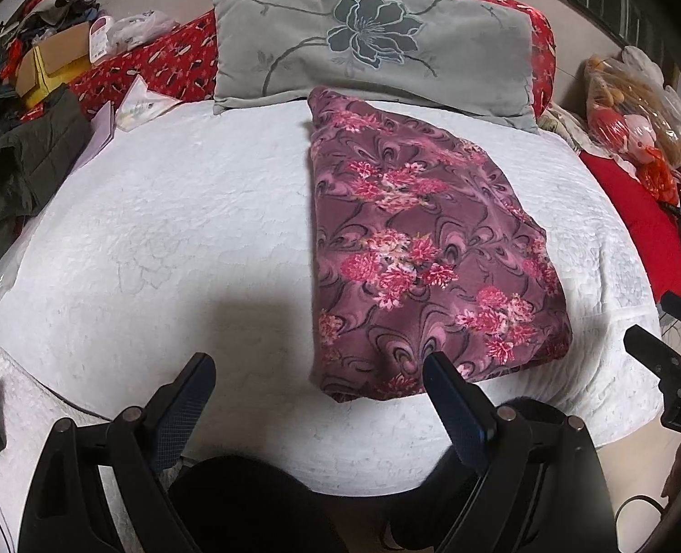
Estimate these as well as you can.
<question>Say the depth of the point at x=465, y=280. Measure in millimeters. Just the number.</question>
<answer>192</answer>
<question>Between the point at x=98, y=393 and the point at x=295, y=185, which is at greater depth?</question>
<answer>point at x=295, y=185</answer>
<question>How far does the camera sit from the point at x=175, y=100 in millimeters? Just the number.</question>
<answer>449</answer>
